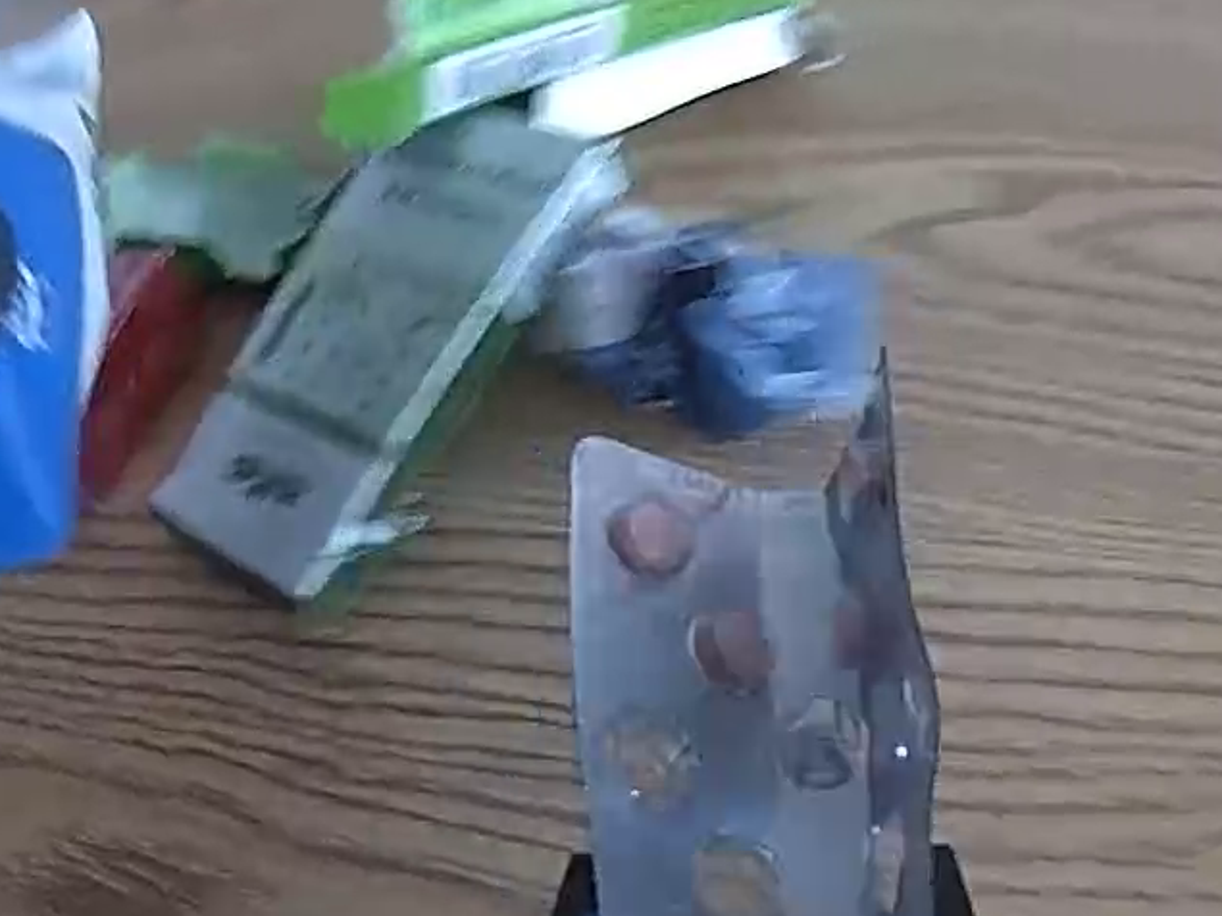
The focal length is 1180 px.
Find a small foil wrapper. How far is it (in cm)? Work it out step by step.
Position in the image: (751, 653)
Edges: (599, 888), (929, 861)
Span in pixels = √((929 - 599)² + (888 - 861)²) = 331 px
Physical span ≈ 2.9 cm
Distance from the camera = focal length · physical span / span in pixels = 1180 · 2.9 / 331 = 10.3 cm
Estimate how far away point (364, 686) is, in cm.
19.2
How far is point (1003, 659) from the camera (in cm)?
18.3
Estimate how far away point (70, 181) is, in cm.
12.6
